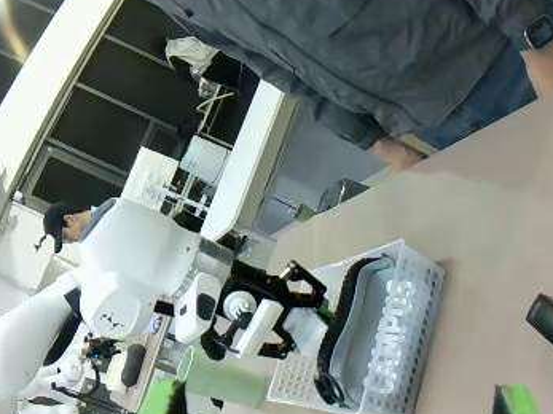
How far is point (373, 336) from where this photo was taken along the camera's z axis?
2.218 feet

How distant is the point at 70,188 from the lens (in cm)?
520.6

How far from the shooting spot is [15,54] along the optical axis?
4.713m

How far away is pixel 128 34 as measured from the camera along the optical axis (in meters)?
5.407

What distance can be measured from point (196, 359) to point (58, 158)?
4688mm

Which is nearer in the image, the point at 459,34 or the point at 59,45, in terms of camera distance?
the point at 459,34

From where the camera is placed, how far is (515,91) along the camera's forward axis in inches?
30.83

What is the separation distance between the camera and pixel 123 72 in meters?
5.393

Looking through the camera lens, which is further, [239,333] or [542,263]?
[239,333]

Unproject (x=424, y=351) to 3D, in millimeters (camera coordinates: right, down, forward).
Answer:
(172, 169, 647)

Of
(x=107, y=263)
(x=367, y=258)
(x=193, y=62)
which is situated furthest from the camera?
(x=193, y=62)

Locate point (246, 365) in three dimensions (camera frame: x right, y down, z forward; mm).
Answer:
(-67, 342, 1217)

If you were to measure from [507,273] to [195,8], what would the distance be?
0.564 meters

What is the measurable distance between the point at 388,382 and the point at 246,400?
0.470 metres

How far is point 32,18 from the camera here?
15.651 feet

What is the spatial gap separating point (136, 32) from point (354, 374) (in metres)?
5.350

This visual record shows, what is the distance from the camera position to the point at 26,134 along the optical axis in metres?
4.981

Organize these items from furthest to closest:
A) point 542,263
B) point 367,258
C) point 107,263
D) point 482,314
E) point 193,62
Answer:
point 193,62 > point 367,258 > point 107,263 > point 482,314 > point 542,263

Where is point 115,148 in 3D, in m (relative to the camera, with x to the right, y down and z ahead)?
(-1.532, -0.553, 5.346)

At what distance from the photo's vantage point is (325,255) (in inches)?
41.90

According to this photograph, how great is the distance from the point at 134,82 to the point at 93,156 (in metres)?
0.828

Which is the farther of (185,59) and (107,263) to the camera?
(185,59)

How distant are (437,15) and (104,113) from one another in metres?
5.043
